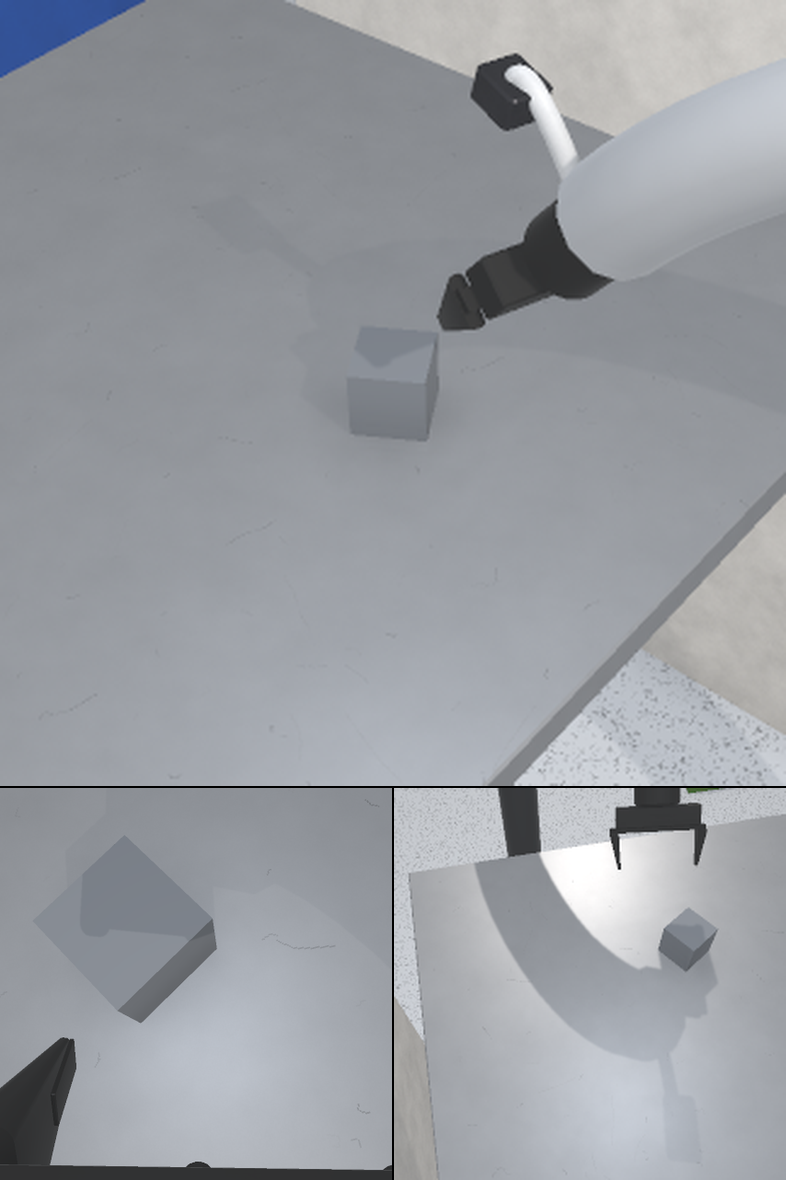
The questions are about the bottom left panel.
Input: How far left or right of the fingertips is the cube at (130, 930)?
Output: Close to 4.2cm to the left.
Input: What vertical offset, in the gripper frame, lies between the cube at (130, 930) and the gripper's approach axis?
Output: It's 0.3cm up.
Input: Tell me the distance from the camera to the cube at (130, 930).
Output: Roughly 21.4cm from the viewpoint.
